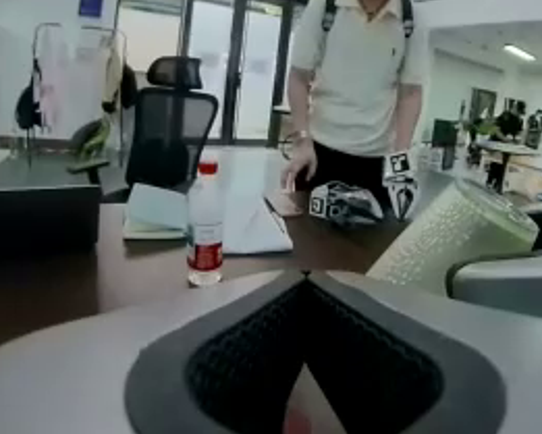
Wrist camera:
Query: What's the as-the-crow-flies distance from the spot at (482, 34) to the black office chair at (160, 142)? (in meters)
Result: 4.867 m
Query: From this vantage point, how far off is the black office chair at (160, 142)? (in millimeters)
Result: 1546 mm
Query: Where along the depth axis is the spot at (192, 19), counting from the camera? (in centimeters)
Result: 355.4 cm
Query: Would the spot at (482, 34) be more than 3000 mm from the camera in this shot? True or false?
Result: true
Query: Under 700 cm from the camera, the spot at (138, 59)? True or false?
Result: true
